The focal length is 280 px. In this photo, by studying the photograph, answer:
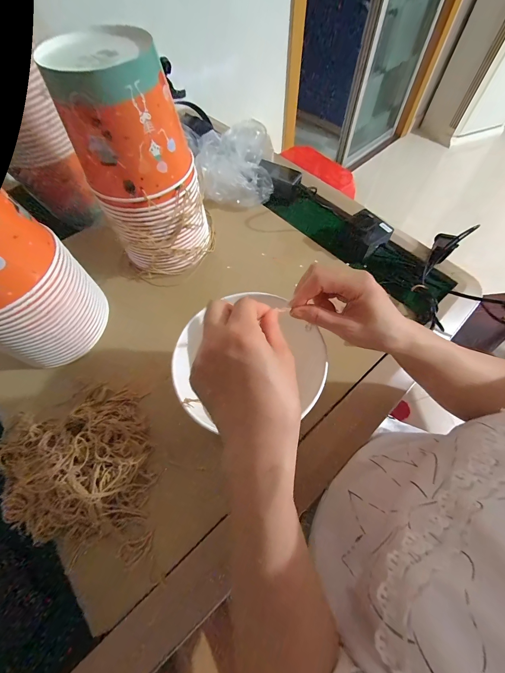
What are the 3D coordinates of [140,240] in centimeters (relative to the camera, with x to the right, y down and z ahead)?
(-18.3, -15.7, 45.1)

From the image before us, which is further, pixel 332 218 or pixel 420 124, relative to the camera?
pixel 420 124

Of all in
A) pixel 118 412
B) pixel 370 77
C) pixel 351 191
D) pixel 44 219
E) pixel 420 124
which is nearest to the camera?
pixel 118 412

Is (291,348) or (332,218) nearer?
(291,348)

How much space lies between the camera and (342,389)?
0.408 meters

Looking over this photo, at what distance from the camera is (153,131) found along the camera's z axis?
34.1cm

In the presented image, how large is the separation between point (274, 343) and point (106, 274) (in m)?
0.431

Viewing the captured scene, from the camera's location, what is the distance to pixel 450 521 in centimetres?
21.3

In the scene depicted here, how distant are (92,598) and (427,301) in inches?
23.99

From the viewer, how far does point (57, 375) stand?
43.6 centimetres

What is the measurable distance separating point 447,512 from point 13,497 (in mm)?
448

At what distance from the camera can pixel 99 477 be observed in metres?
0.333

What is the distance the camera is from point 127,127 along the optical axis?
0.323m

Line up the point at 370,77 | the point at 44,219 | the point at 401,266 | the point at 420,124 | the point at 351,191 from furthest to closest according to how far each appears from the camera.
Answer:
the point at 420,124
the point at 370,77
the point at 351,191
the point at 44,219
the point at 401,266

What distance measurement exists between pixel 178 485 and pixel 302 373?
0.227m

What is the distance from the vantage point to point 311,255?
534 mm

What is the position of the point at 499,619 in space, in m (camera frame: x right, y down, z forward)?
(0.132, 0.152, 0.148)

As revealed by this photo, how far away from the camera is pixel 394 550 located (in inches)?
8.55

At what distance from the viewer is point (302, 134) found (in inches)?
82.52

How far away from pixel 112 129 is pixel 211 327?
0.995 feet

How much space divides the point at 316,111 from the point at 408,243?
209.5cm

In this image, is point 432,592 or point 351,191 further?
point 351,191

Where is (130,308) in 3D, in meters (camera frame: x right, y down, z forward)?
(-0.240, -0.055, 0.543)
